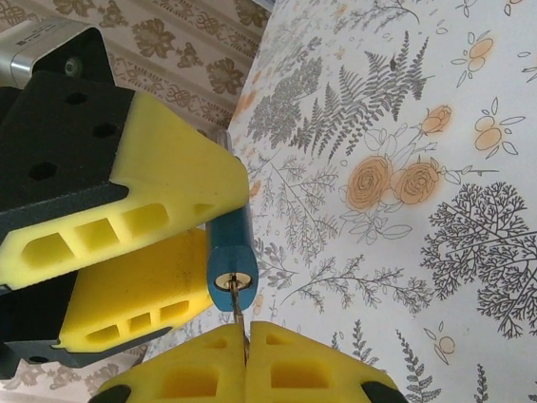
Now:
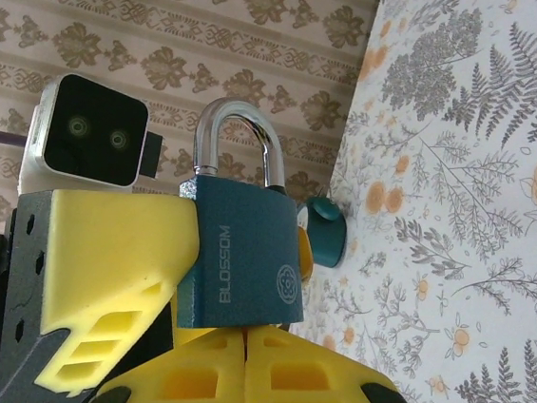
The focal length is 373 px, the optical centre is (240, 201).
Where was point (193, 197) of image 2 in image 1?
moved
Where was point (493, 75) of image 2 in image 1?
[326, 106]
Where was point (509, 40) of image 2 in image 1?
[339, 78]
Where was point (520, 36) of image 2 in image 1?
[345, 75]
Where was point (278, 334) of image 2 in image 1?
on the gripper
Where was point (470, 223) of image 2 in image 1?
[301, 233]
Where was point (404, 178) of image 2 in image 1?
[255, 200]
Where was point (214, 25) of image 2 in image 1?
hidden
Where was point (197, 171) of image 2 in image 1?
moved
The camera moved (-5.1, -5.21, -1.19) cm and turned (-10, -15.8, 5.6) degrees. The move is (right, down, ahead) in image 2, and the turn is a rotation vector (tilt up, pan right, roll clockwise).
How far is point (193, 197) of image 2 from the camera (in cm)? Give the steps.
In image 1: it moved, so can't triangulate
Depth: about 8.5 cm
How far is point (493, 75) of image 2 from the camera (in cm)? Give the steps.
In image 1: (326, 106)
Lens distortion: small
Corrected for the turn = (326, 106) rotated by (10, 15.8, -5.6) degrees = (440, 1)
Parallax in y = 1 - 75 = -74 px
Pixels from centre = 1 - 201 = -200 px
Depth = (focal length * move down - pixels from centre * move ahead) / parallax = (373 * (-5.21) - (-200) * (-1.19)) / (-74) = (-1943.33 - 238) / (-74) = -2181.33 / (-74) = 29.5 cm
